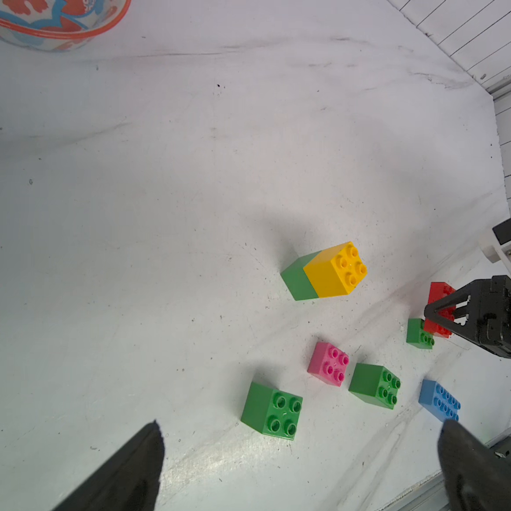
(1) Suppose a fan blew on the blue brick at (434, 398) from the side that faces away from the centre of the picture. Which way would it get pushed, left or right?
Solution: Left
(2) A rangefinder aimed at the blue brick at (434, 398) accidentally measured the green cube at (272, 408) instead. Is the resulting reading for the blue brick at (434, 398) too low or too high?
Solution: Too low
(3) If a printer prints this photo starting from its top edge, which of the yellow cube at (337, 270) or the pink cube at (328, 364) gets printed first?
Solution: The yellow cube
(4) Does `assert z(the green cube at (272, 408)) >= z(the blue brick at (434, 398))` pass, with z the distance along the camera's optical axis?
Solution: No
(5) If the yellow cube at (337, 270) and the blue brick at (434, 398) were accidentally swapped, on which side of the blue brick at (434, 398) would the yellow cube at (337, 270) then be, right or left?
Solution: Right
